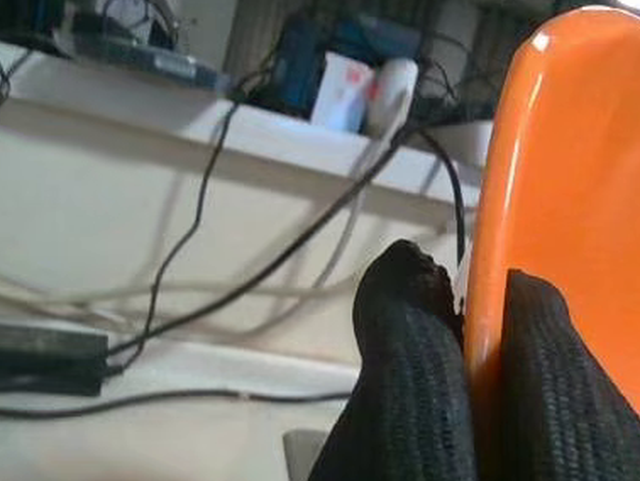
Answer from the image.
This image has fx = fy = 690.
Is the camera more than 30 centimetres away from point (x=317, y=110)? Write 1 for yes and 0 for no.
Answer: 1
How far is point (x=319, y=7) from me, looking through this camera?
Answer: 58.3 centimetres
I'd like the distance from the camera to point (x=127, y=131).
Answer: 53.0 centimetres
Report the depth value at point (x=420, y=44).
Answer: 57.6 centimetres
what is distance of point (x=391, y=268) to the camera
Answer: 9.4 centimetres
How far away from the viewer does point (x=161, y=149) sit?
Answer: 53.6 centimetres
